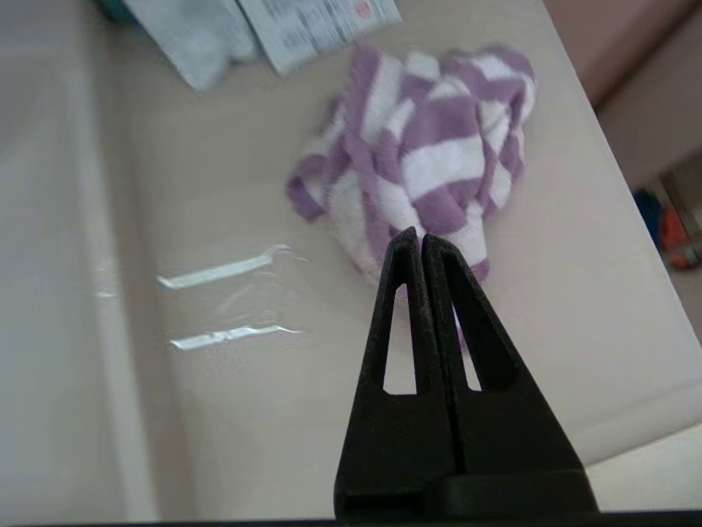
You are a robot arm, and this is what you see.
point-to-point distance the spot at pixel 9,482–the purple-and-white striped terry towel located at 425,157: 0.341 m
depth reading for the spot at pixel 370,86: 0.304 m
depth reading for the purple-and-white striped terry towel located at 425,157: 0.279 m
